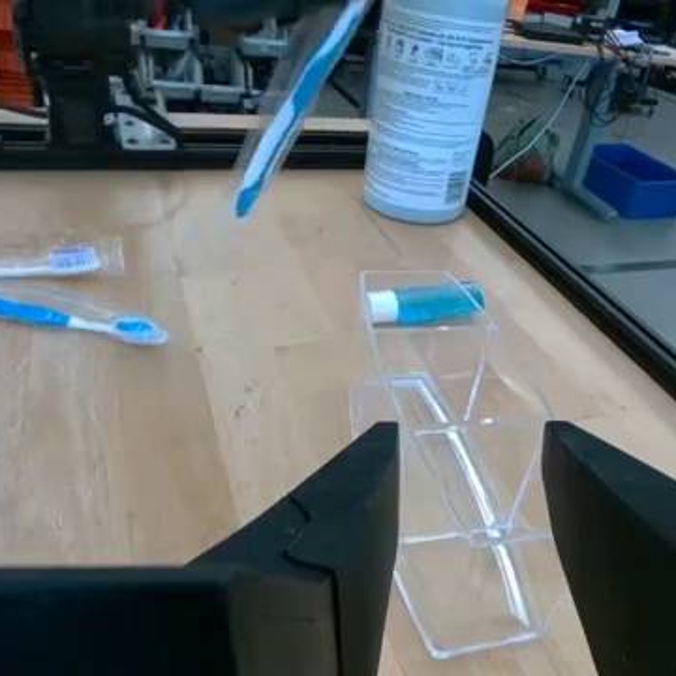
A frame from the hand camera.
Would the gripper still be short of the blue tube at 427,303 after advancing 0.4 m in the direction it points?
Nope
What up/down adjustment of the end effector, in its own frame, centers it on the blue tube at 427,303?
Down: 0.075 m
